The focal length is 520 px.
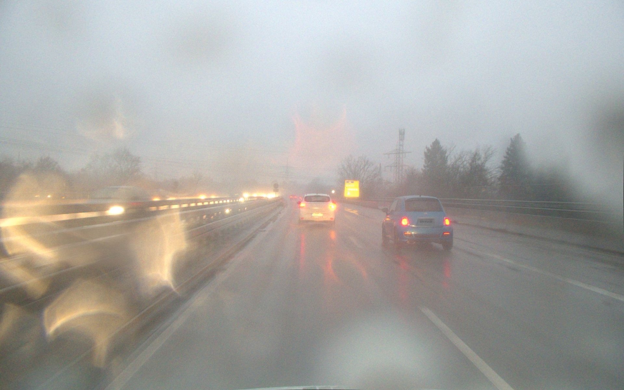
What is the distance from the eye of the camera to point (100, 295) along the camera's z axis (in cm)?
703

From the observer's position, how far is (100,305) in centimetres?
648

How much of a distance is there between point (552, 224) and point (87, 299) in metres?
17.2

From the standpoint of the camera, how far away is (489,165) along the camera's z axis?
13.6 metres

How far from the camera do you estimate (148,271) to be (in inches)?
352

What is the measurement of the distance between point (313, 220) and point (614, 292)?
15.7 meters

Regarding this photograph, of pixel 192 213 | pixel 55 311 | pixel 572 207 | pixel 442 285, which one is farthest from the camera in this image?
pixel 572 207

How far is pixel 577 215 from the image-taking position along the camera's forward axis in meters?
21.4

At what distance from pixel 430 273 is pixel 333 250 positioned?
10016 mm

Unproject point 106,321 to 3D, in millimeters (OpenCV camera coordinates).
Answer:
(-2283, 1342, 5699)

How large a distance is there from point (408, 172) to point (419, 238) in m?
1.69

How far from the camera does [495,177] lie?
1365cm

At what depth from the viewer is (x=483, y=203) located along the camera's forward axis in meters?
13.8

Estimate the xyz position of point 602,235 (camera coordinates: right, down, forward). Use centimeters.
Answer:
(872, 127, 1604)

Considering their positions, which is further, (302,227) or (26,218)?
(302,227)

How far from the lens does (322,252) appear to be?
918 inches

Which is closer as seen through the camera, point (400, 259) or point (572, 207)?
point (400, 259)

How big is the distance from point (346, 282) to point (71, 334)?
487 cm

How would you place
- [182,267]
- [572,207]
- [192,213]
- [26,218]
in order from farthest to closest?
[572,207], [192,213], [182,267], [26,218]

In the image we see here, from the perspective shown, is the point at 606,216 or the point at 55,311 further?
the point at 606,216

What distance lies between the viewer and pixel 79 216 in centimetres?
941

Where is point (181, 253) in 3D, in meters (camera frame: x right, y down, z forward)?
(-2.95, 1.28, 11.45)

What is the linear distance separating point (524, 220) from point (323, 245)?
8575 millimetres
